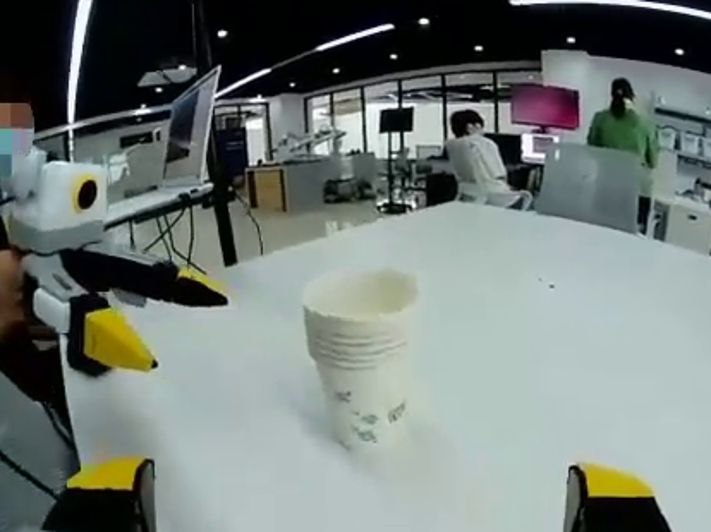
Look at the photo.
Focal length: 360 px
Can u tell how long the cup seen at [373, 402] is

126 millimeters

What's the minimum gripper opening that fits around the cup seen at [373, 402]?

60 millimeters

Guess how far the cup seen at [373, 402] is from the lens.

225 millimeters

